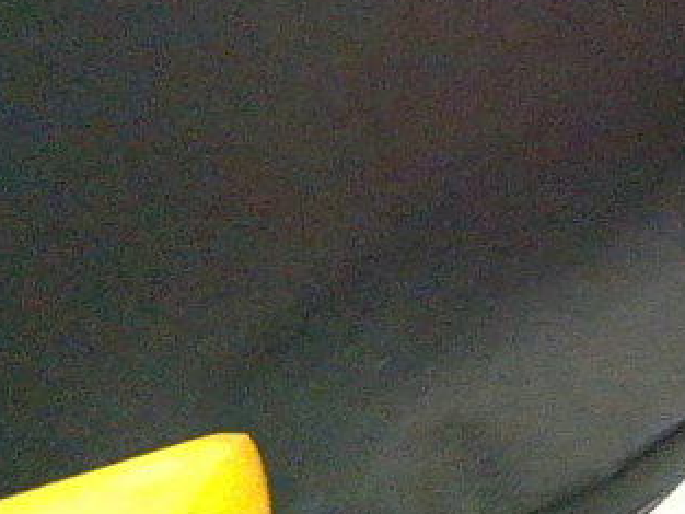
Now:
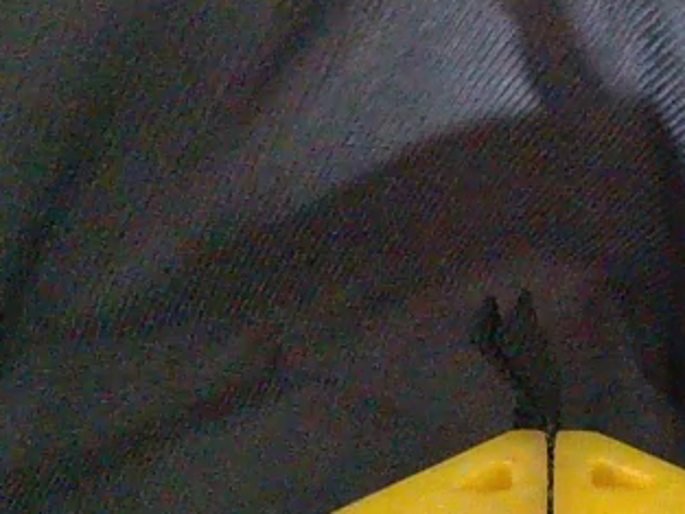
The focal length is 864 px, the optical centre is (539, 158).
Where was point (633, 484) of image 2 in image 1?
on the gripper
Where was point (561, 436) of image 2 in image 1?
on the gripper
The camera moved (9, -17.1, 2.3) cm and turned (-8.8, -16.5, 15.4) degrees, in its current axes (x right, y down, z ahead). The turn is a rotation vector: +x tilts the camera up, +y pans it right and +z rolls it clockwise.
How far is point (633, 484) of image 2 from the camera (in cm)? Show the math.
Same point in image 1: it moves with the camera, so can't triangulate
Depth ≈ 7.9 cm
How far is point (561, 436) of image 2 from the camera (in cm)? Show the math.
Same point in image 1: it moves with the camera, so can't triangulate
Depth ≈ 8.8 cm
